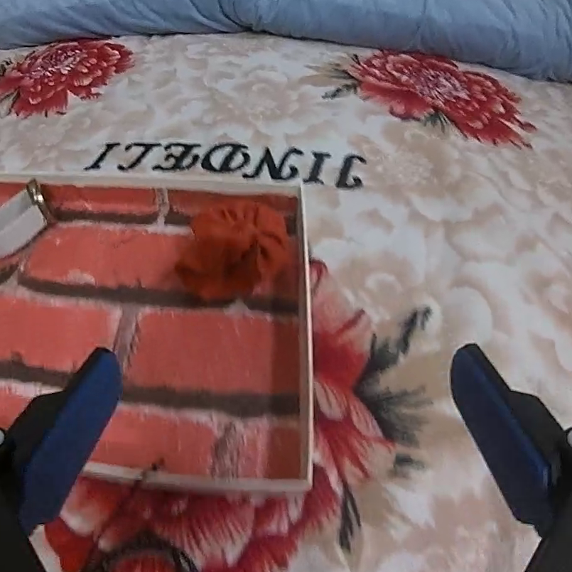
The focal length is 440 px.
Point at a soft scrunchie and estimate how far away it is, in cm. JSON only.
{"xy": [236, 249], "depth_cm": 27.6}
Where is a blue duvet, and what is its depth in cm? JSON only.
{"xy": [532, 18], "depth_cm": 59.9}
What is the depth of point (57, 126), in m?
0.473
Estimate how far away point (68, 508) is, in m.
0.191
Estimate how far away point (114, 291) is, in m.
0.305
